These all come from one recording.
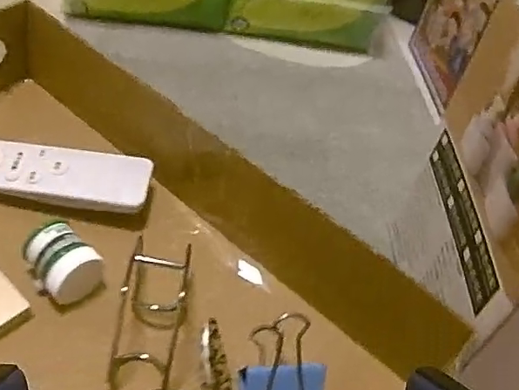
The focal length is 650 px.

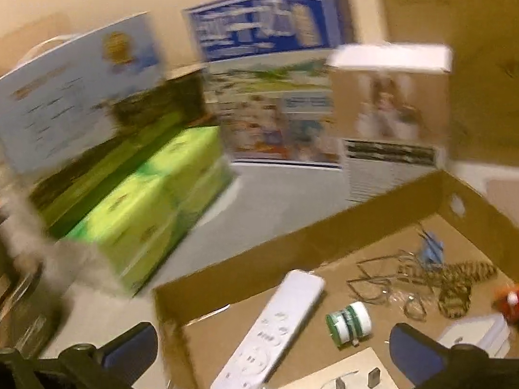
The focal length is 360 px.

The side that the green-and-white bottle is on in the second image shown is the right.
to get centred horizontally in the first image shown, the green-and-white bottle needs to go right.
